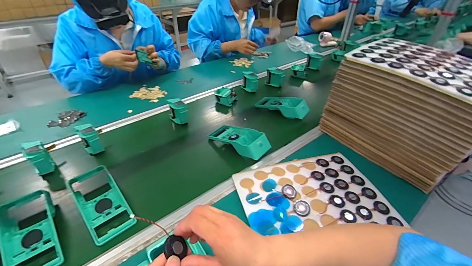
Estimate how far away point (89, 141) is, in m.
0.623
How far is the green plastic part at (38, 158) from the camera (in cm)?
58.8
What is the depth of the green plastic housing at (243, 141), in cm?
67.6
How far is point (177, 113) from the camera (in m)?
0.749
